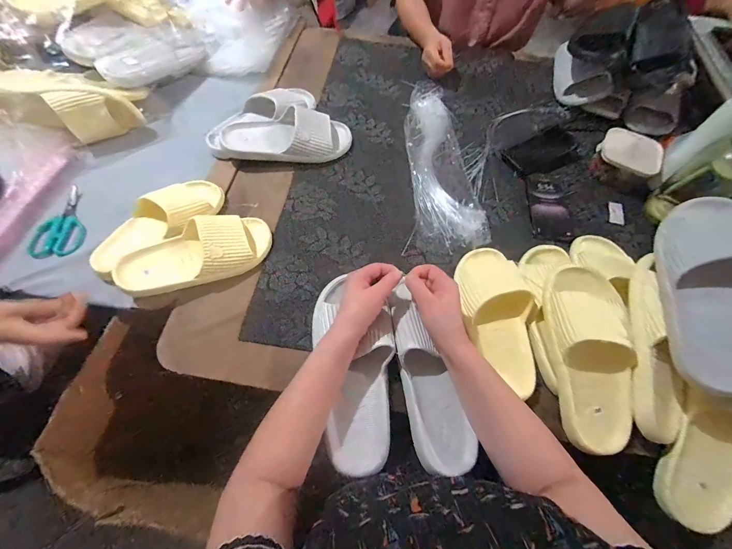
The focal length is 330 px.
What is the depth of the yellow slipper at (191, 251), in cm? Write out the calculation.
Edge pixels: (111, 275), (272, 234)
True size across the view: about 27.6 cm
Apparent size = sqrt((272 - 111)^2 + (275 - 234)^2) = 166 px
Depth = focal length * true size / apparent size = 330 * 27.6 / 166 = 54.9 cm
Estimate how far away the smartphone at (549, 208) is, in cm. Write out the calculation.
Edge pixels: (541, 174), (552, 241)
True size across the view: about 13.3 cm
Apparent size = sqrt((552 - 541)^2 + (241 - 174)^2) = 68 px
Depth = focal length * true size / apparent size = 330 * 13.3 / 68 = 64.5 cm
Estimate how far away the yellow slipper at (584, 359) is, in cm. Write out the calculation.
Edge pixels: (573, 263), (612, 455)
True size across the view: about 26.9 cm
Apparent size = sqrt((612 - 573)^2 + (455 - 263)^2) = 196 px
Depth = focal length * true size / apparent size = 330 * 26.9 / 196 = 45.3 cm
